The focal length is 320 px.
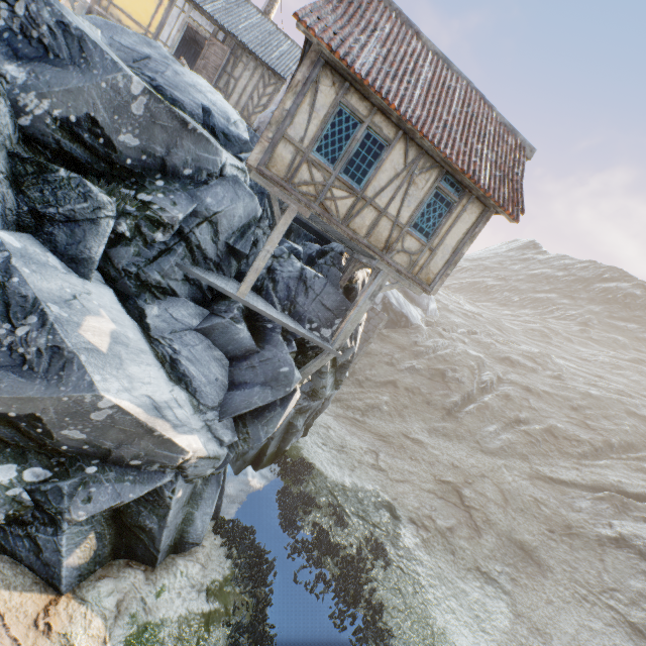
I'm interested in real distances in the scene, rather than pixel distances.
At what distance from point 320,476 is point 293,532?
13.7ft

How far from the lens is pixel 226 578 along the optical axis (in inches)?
343

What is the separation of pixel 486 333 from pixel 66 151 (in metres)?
50.1

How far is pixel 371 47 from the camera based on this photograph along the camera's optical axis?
8125 mm

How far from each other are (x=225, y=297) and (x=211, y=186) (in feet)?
10.9

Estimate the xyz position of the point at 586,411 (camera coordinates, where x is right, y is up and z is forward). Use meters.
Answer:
(25.81, -8.63, 31.58)

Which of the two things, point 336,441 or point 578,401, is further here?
point 578,401

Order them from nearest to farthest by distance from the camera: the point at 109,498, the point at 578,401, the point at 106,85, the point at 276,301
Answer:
the point at 106,85
the point at 109,498
the point at 276,301
the point at 578,401

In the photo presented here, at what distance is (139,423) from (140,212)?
15.2ft

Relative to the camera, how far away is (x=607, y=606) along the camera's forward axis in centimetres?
1429

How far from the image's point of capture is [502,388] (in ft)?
104

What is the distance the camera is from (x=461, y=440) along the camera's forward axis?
23859 millimetres

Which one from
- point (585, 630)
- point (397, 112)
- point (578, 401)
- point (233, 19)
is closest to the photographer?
point (397, 112)

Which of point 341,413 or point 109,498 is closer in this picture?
point 109,498

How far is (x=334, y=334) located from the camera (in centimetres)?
1041

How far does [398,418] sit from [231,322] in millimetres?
18739

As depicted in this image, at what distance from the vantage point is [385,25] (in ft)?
28.6

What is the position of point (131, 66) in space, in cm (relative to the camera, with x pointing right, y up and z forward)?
(-474, 636, 800)

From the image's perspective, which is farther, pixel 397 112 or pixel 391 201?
pixel 391 201

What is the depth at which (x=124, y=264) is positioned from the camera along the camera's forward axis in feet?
25.1

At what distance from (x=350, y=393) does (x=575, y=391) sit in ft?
86.5

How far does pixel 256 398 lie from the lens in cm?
885

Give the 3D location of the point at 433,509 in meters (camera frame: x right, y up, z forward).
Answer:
(5.69, -9.59, 16.64)
